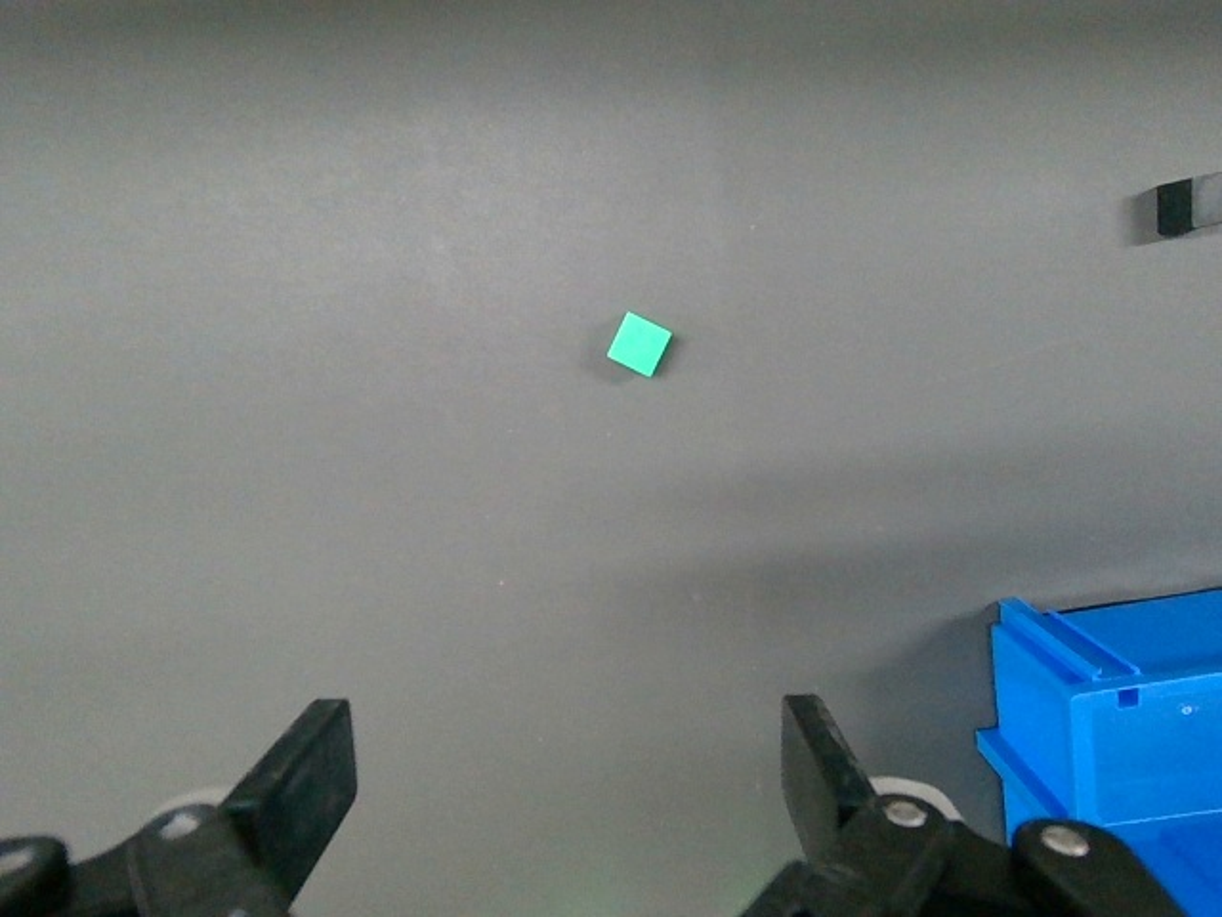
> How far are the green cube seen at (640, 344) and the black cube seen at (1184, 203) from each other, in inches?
15.5 inches
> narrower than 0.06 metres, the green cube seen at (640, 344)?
yes
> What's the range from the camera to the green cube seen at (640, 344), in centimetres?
54.5 centimetres
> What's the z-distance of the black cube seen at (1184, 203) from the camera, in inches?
20.2 inches
